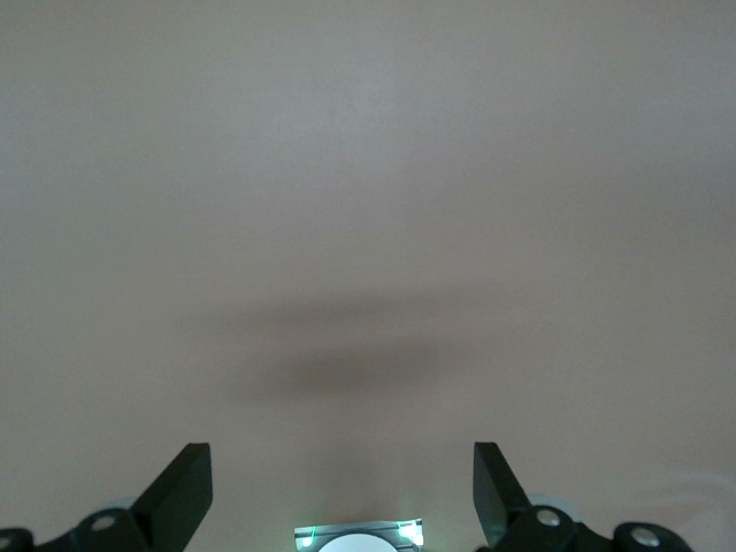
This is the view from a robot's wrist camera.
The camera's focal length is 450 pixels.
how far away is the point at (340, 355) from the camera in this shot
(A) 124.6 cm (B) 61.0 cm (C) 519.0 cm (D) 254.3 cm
B
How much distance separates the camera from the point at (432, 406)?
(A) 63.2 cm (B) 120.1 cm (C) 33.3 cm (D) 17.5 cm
A
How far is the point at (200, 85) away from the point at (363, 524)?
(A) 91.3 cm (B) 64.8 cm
B
